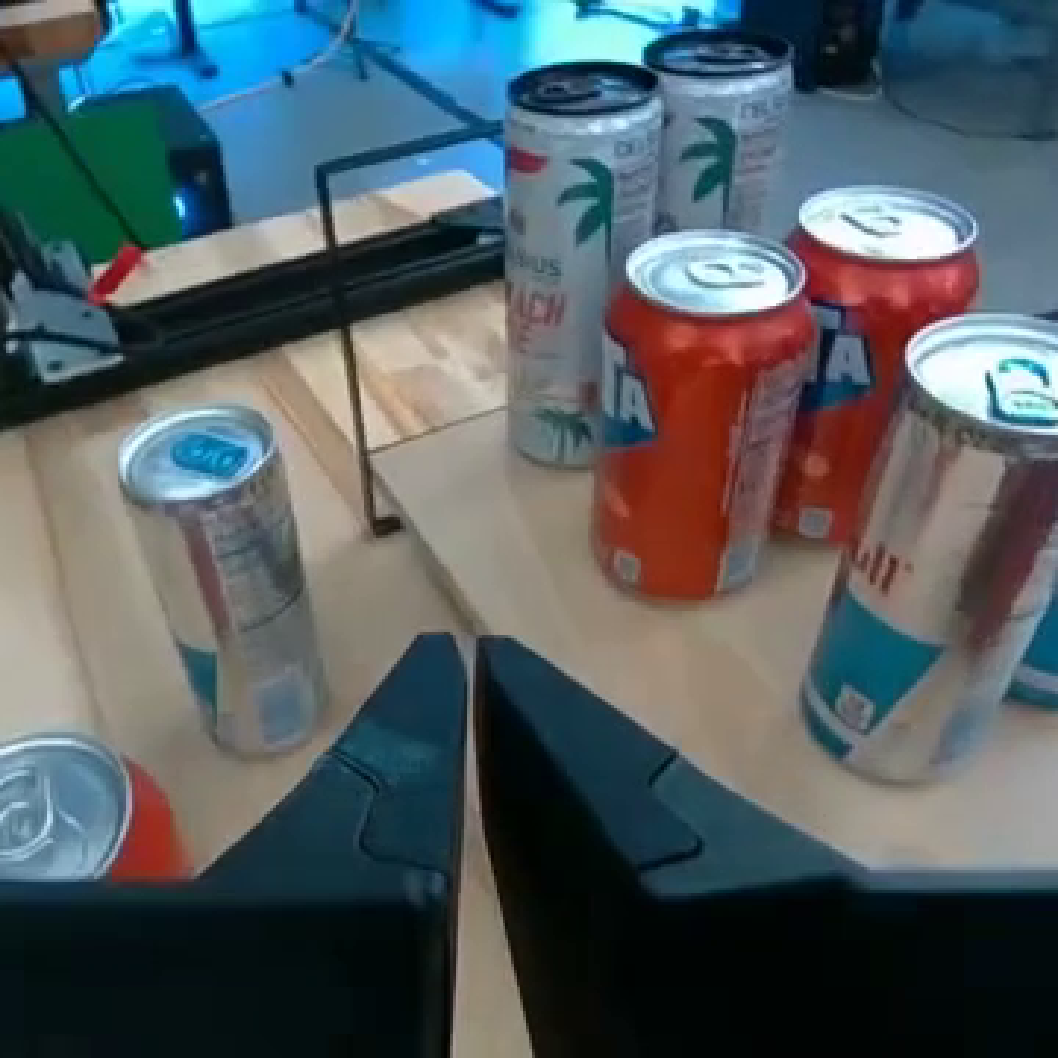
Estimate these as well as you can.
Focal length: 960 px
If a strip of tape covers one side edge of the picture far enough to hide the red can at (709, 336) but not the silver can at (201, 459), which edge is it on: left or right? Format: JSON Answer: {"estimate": "right"}
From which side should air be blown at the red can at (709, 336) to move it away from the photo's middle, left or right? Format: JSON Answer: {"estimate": "left"}
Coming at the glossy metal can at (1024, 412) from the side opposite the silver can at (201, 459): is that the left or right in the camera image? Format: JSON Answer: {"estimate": "right"}
